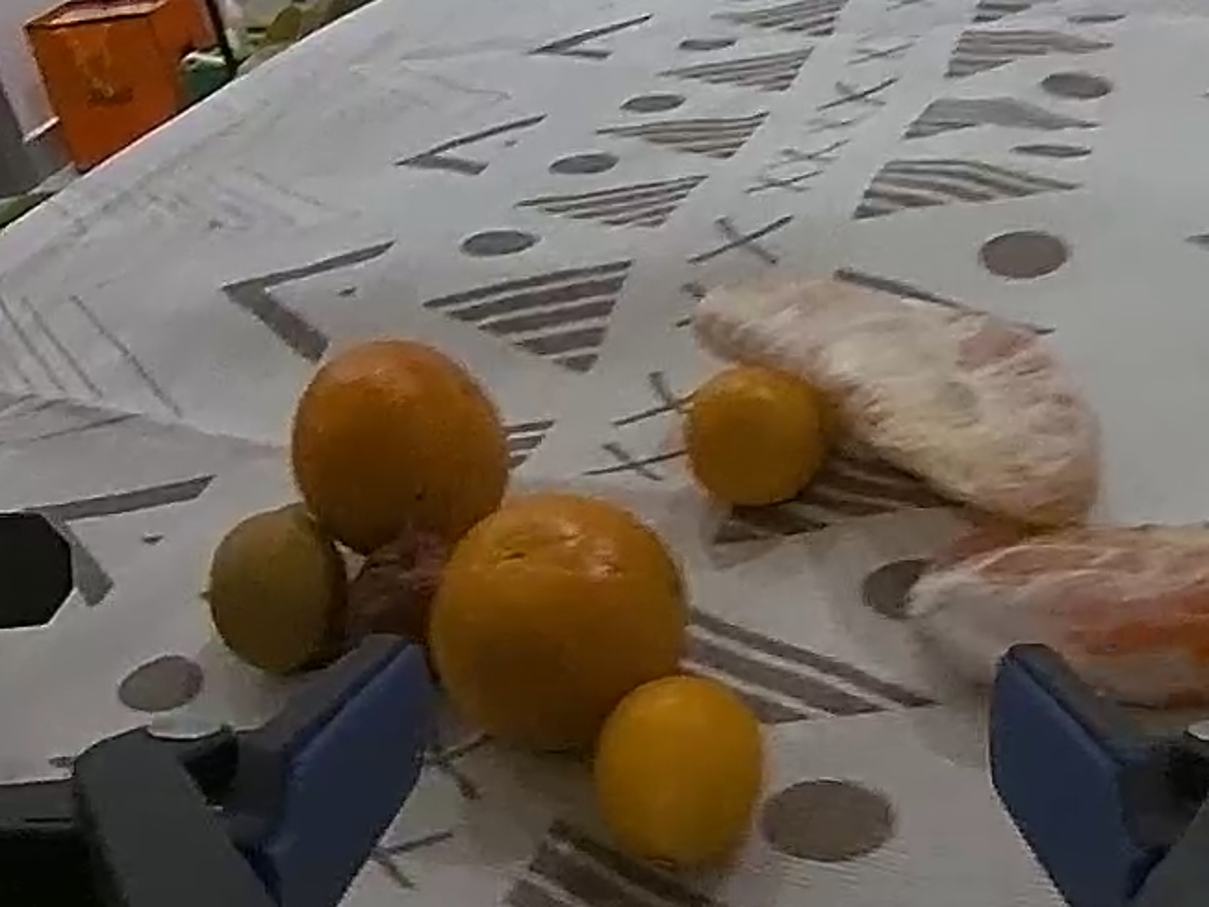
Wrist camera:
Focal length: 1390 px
Next, the distance between the yellow fruit at (679, 770) and the small orange fruit at (555, 611). (Unit: centimetres) Approximately 2.9 centimetres.
The yellow fruit at (679, 770) is how far from the camera? (Unit: centimetres) Approximately 17.5 centimetres.
How far should the jaws open to grab the yellow fruit at (679, 770)? (Unit: centimetres) Approximately 2.2 centimetres.
The small orange fruit at (555, 611): how wide? (Unit: centimetres) Approximately 3.9 centimetres.
